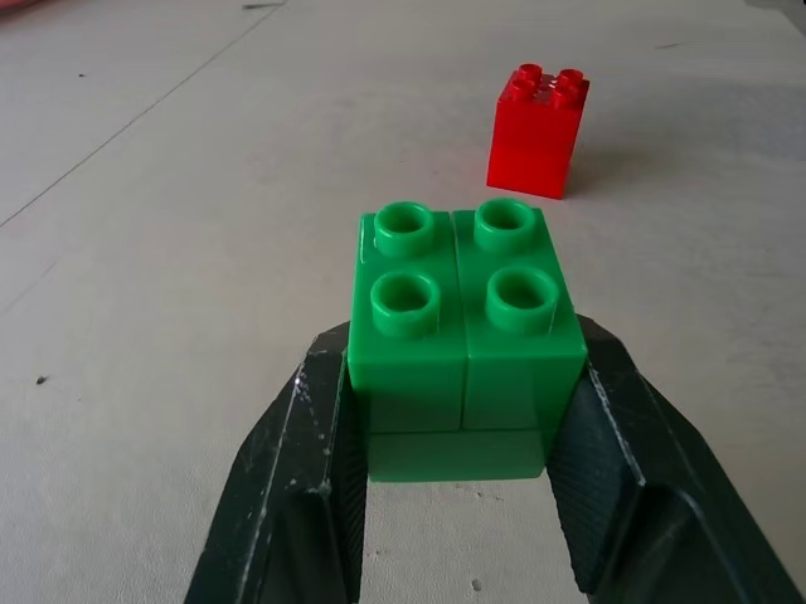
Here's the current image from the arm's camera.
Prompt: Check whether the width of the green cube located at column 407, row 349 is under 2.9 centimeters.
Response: yes

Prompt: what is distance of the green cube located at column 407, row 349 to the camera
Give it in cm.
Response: 6.9 centimeters

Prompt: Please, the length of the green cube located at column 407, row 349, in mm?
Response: 37 millimeters

